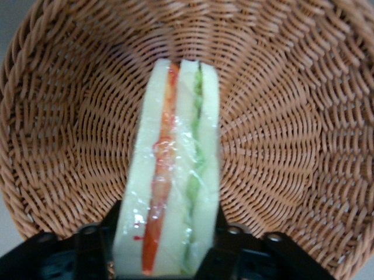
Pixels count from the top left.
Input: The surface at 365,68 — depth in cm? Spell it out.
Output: fifteen centimetres
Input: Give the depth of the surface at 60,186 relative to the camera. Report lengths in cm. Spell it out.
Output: nineteen centimetres
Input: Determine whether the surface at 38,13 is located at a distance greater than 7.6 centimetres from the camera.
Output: yes
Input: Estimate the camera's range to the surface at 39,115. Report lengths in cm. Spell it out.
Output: seventeen centimetres
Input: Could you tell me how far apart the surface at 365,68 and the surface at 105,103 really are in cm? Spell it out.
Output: twenty centimetres
